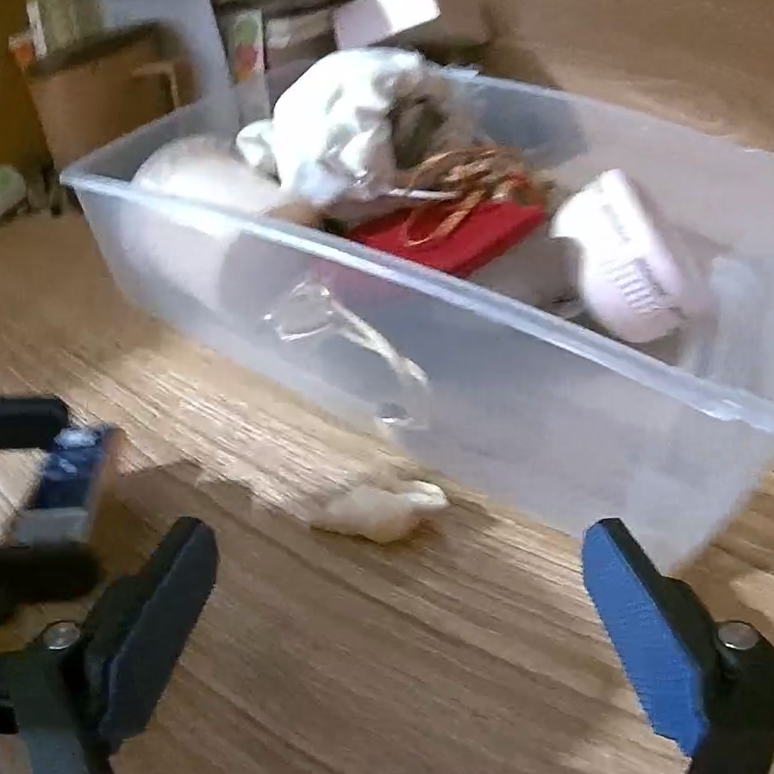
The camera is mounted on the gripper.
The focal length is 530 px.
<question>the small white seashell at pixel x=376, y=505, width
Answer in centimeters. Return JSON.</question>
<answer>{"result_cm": 1.6}</answer>
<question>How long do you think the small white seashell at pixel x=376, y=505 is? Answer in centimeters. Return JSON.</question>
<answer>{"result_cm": 3.8}</answer>
